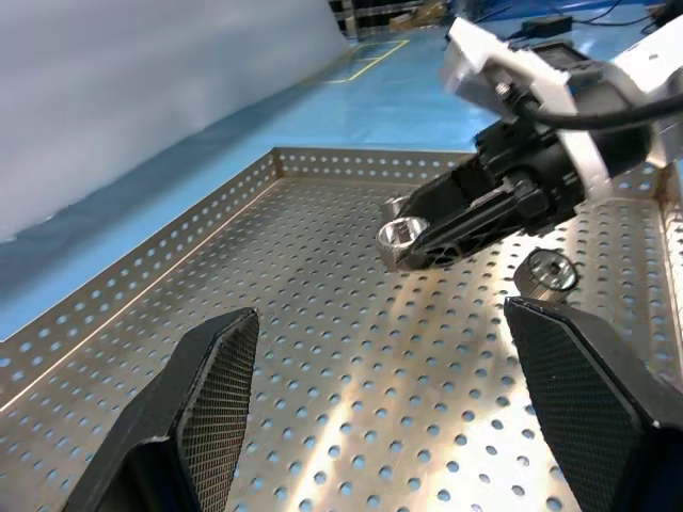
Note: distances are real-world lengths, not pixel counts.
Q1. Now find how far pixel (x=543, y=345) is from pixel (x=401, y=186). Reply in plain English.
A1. Taking depth into account, pixel (x=401, y=186) and pixel (x=543, y=345) are 0.377 m apart.

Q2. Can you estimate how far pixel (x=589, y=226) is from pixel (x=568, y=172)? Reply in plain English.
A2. The distance from pixel (x=568, y=172) to pixel (x=589, y=226) is 0.155 m.

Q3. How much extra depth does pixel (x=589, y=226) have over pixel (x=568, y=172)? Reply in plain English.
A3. The depth of pixel (x=589, y=226) exceeds that of pixel (x=568, y=172) by 0.127 m.

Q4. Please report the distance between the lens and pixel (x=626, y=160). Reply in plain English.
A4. The picture puts pixel (x=626, y=160) at a depth of 0.212 m.

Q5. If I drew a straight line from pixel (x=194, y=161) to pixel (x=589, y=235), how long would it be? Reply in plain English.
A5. Going straight from pixel (x=194, y=161) to pixel (x=589, y=235) covers 0.534 m.

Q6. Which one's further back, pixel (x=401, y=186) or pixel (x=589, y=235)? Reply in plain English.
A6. Ranking pixel (x=401, y=186) and pixel (x=589, y=235) by depth, the farther comes out as pixel (x=401, y=186).

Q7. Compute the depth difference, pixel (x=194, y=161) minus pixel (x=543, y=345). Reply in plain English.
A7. Pixel (x=194, y=161) is farther from the camera than pixel (x=543, y=345) by 0.548 m.

